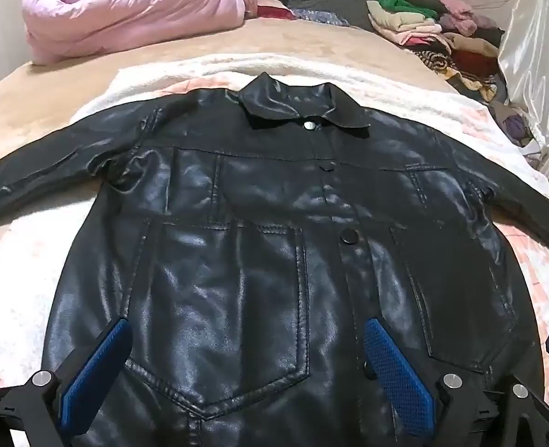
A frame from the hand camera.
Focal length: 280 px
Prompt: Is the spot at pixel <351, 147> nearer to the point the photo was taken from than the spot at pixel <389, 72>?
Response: Yes.

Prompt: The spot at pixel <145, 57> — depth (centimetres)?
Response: Close to 64.0 cm.

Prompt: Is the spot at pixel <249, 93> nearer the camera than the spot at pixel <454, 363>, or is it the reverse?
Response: the spot at pixel <454, 363>

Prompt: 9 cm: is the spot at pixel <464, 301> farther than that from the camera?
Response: Yes.

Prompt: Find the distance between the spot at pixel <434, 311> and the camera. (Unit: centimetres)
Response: The depth is 20.2 cm.

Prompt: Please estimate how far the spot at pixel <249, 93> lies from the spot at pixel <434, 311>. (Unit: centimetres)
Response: It comes to 37.4 cm.

